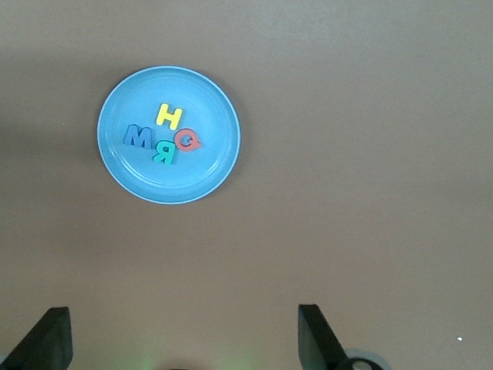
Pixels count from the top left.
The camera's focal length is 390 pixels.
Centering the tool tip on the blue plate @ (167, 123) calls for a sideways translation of 0.05 m left.
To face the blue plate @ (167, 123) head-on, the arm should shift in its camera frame up.
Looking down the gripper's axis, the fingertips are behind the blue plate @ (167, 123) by 0.39 m.
